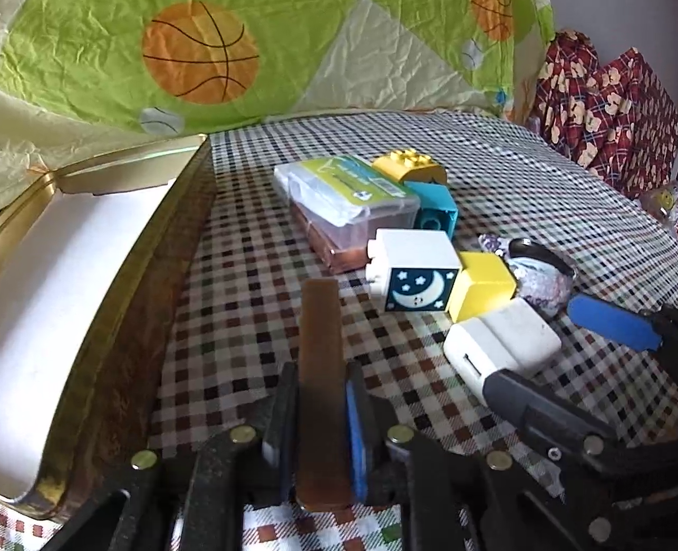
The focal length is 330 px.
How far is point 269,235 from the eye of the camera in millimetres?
211

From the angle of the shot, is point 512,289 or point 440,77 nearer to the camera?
point 512,289

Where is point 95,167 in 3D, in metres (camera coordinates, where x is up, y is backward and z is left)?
(0.110, -0.236, 0.235)

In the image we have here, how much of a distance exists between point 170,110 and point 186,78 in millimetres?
51

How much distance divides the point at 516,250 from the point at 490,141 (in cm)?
38.3

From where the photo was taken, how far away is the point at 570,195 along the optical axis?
0.317m

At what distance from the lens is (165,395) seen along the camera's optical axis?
118mm

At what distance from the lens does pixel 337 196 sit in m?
0.165

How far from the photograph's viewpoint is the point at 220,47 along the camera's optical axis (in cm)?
32.1

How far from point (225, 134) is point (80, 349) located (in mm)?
414

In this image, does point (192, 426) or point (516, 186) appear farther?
point (516, 186)

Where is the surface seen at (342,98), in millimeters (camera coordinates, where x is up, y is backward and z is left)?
(278, -453, -9)

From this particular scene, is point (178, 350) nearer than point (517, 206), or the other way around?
point (178, 350)

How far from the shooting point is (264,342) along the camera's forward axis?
14.3 centimetres

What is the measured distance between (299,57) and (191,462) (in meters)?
0.474

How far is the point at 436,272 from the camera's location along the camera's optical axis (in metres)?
0.145

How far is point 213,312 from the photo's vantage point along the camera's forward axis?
0.156 metres

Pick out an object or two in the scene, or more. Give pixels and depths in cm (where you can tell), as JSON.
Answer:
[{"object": "flat brown comb", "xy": [322, 353], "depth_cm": 11.1}, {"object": "open gold tin", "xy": [30, 311]}]
